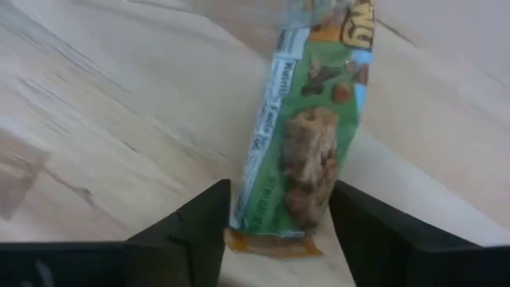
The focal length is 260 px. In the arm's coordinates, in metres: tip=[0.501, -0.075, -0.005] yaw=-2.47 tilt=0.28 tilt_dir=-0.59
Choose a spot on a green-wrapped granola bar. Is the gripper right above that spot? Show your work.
Green-wrapped granola bar: pixel (307, 151)
Where the gripper would land: (281, 189)
Offset right in the image ≈ 0.008 m
Offset up in the image ≈ 0.018 m
Image right, in the arm's axes = (cos(yaw), sin(yaw)) = (cos(-2.47), sin(-2.47)) = (-0.783, -0.622)
Image up, in the arm's axes = (-sin(yaw), cos(yaw)) = (0.622, -0.783)
Move = offset right × image right + offset up × image up = 0.008 × (-0.783, -0.622) + 0.018 × (0.622, -0.783) = (0.005, -0.019) m
Target = tip + move = (0.501, -0.075) + (0.005, -0.019) = (0.506, -0.094) m
Distance to move = √(0.005² + (-0.019)²) = 0.01965 m
Lined up (within 0.02 m)? 0.01965 < 0.02, so yes
